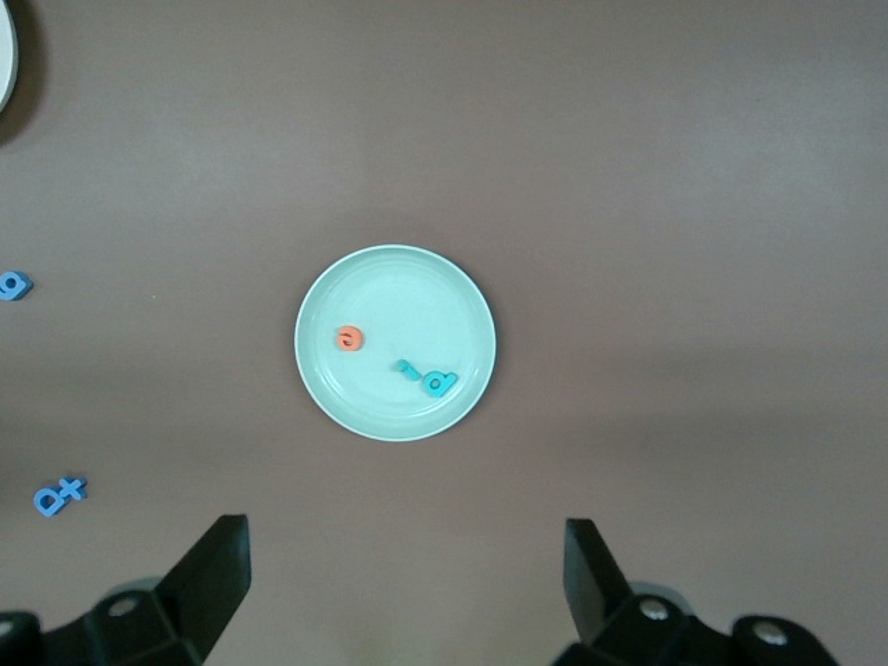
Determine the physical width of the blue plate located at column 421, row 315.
Around 19.8 centimeters across.
